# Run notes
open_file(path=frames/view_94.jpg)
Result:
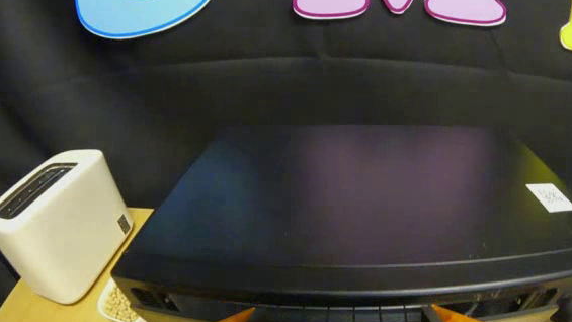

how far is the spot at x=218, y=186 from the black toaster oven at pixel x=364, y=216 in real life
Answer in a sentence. The black toaster oven at pixel x=364, y=216 and the spot at x=218, y=186 are 109 millimeters apart.
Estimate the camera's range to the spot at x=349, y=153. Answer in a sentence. Looking through the camera, the spot at x=349, y=153 is about 270 millimeters away.
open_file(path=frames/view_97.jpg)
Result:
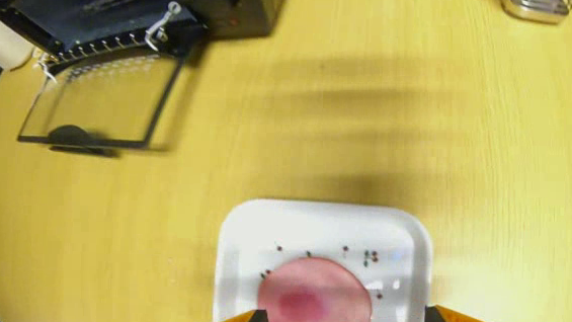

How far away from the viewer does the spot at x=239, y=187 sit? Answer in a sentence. The z-distance from the camera to the spot at x=239, y=187 is 276 millimeters.
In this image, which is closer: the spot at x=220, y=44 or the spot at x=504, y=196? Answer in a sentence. Of the spot at x=220, y=44 and the spot at x=504, y=196, the camera is closer to the spot at x=504, y=196.
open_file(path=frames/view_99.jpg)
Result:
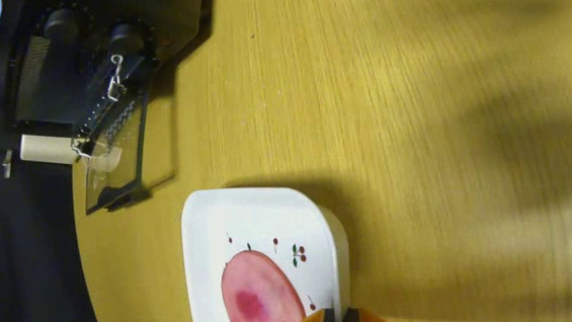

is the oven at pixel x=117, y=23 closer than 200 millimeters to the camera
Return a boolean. false
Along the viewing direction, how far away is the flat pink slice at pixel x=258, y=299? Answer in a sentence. Along the camera's viewing axis, the flat pink slice at pixel x=258, y=299 is 200 millimeters out.
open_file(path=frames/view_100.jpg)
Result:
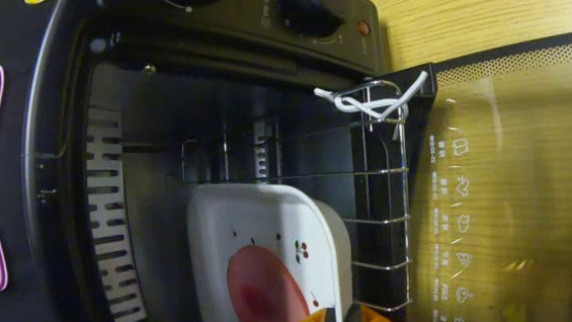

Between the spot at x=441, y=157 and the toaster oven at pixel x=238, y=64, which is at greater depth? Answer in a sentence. Of the two, the spot at x=441, y=157 and the toaster oven at pixel x=238, y=64, the farther is the spot at x=441, y=157.
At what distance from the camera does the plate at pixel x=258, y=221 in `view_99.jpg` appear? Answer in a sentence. Looking through the camera, the plate at pixel x=258, y=221 in `view_99.jpg` is about 206 millimeters away.
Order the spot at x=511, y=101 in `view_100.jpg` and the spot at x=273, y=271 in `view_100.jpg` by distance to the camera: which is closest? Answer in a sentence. When the spot at x=511, y=101 in `view_100.jpg` and the spot at x=273, y=271 in `view_100.jpg` are compared by distance to the camera, the closer is the spot at x=511, y=101 in `view_100.jpg`.
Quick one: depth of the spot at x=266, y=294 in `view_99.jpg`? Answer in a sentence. From the lens, the spot at x=266, y=294 in `view_99.jpg` is about 195 millimeters away.
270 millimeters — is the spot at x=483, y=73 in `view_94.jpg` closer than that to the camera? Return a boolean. false
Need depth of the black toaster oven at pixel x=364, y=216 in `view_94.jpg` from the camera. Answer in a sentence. From the lens, the black toaster oven at pixel x=364, y=216 in `view_94.jpg` is about 195 millimeters away.
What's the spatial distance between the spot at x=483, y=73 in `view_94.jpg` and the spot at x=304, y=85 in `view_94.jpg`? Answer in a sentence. Taking depth into account, the spot at x=483, y=73 in `view_94.jpg` and the spot at x=304, y=85 in `view_94.jpg` are 325 millimeters apart.
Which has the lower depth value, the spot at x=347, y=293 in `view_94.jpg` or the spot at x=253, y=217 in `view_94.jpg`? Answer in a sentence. Between the spot at x=347, y=293 in `view_94.jpg` and the spot at x=253, y=217 in `view_94.jpg`, the one that comes first in depth is the spot at x=347, y=293 in `view_94.jpg`.
